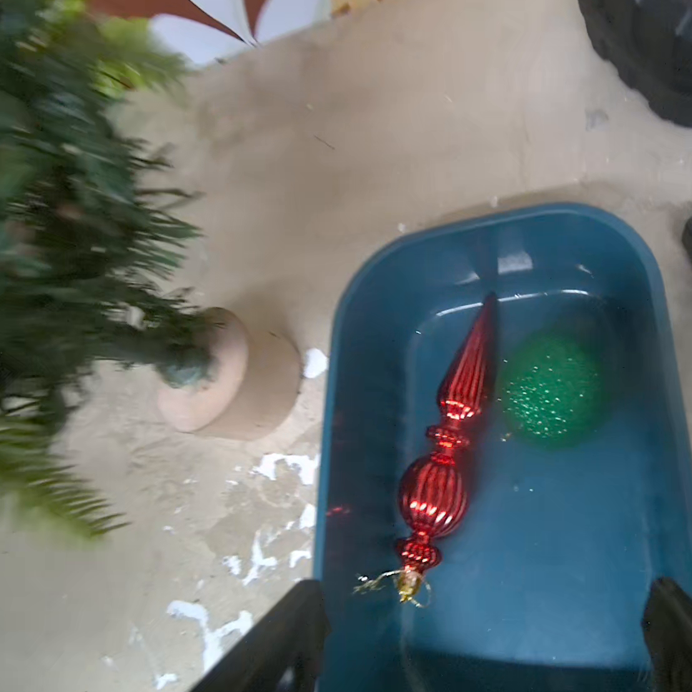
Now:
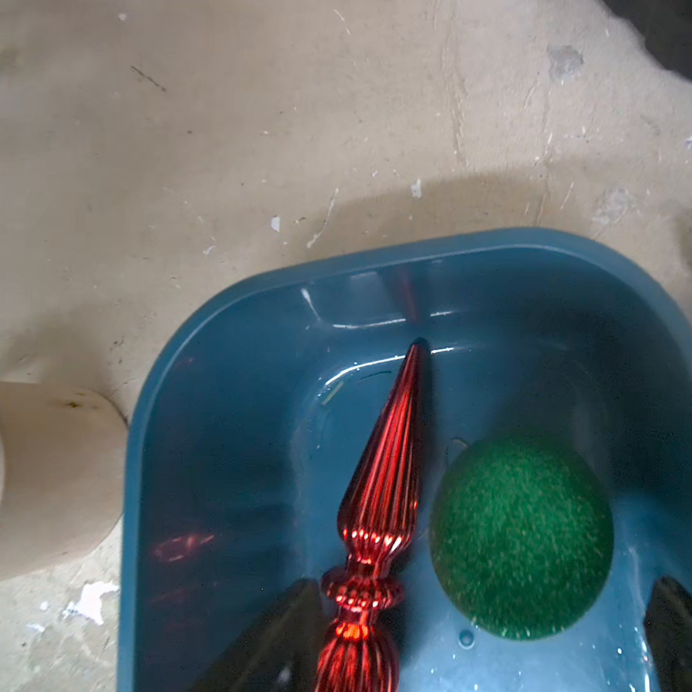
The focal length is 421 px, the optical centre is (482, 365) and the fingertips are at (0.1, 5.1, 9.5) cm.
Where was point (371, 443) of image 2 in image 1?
[459, 353]
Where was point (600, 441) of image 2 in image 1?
[608, 351]
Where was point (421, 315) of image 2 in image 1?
[492, 274]
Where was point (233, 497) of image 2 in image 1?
[375, 378]
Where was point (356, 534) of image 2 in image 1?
[448, 402]
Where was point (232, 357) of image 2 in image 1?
[385, 290]
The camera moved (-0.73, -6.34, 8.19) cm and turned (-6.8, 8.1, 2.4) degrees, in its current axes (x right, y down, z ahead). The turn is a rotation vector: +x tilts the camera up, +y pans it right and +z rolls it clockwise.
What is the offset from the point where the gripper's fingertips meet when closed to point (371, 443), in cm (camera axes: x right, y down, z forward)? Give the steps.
Match in image 1: (459, 353)
Lens distortion: small
With the camera's turn undone = (459, 353) rotated by (6.8, -8.1, -2.4) degrees = (396, 304)
Parallax in y = 304 - 443 = -139 px
Pixels from centre = 304 - 365 = -61 px
Depth = (focal length * move down - pixels from centre * move ahead) / parallax = (421 * (-6.34) - (-61) * 8.19) / (-139) = (-2669.14 - (-499.59)) / (-139) = -2169.55 / (-139) = 15.6 cm
Right of the camera ≈ -4.1 cm
Down from the camera ≈ 2.7 cm
From the fingertips = (right, down, depth) - fingertips = (-4.1, 2.7, 15.6) - (0.1, 5.1, 9.5) = (-4.2, -2.4, 6.1) cm
Between the fingers? no
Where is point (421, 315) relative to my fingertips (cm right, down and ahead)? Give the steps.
Match in image 1: (492, 274)
Lens distortion: small
With the camera's turn undone = (492, 274) rotated by (6.8, -8.1, -2.4) degrees = (426, 220)
Parallax in y = 220 - 315 = -95 px
Pixels from centre = 220 - 365 = -145 px
Depth = (focal length * move down - pixels from centre * move ahead) / parallax = (421 * (-6.34) - (-145) * 8.19) / (-95) = (-2669.14 - (-1187.55)) / (-95) = -1481.59 / (-95) = 15.6 cm
Right of the camera ≈ -2.2 cm
Down from the camera ≈ -1.7 cm
From the fingertips = (right, down, depth) - fingertips = (-2.2, -1.7, 15.6) - (0.1, 5.1, 9.5) = (-2.3, -6.8, 6.1) cm
Between the fingers? no
